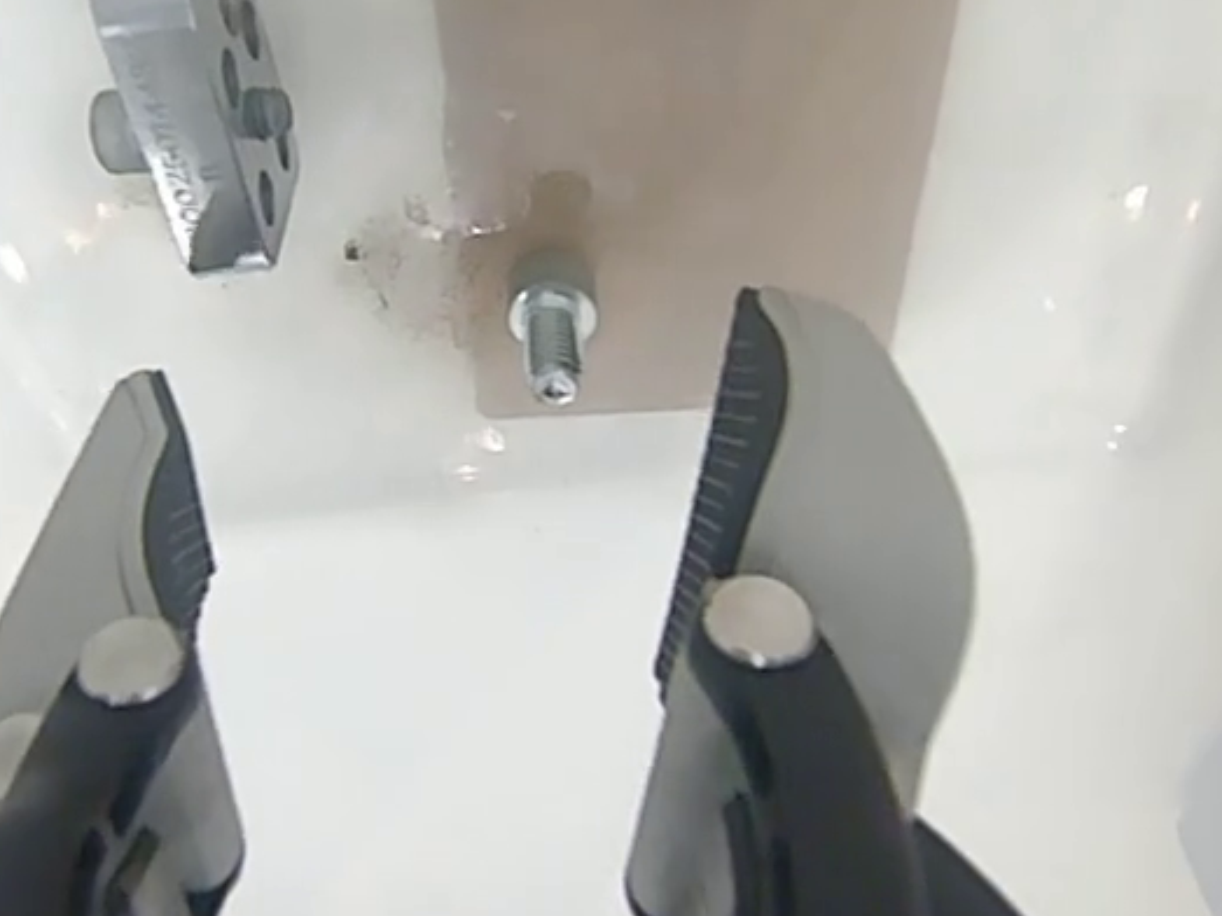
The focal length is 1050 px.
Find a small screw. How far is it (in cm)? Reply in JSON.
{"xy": [547, 288], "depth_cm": 15.6}
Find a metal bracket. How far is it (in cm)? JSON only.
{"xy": [195, 108], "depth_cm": 11.6}
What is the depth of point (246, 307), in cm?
16.3
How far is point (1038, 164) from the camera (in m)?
0.148
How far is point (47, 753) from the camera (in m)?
0.078
